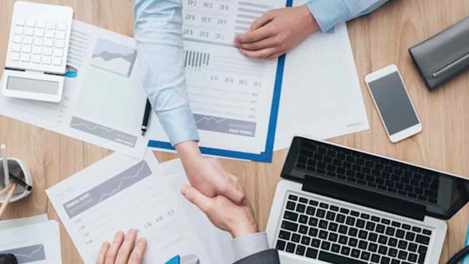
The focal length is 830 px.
To pick up the smartphone, how wide is it across?
[A] 0.04 m
[B] 0.06 m
Answer: B
Can u tell how long the smartphone is
[A] 0.26 m
[B] 0.97 m
[C] 0.14 m
[D] 0.50 m
Answer: C
In three-dimensional space, how far apart are the smartphone located at (393, 103) and the white document located at (127, 210)?
[A] 0.99 m
[B] 1.85 m
[C] 0.29 m
[D] 0.54 m
Answer: D
Could you estimate how far the white document located at (127, 210) is from the camera?
[A] 1.55 m
[B] 3.20 m
[C] 6.60 m
[D] 0.75 m
Answer: A
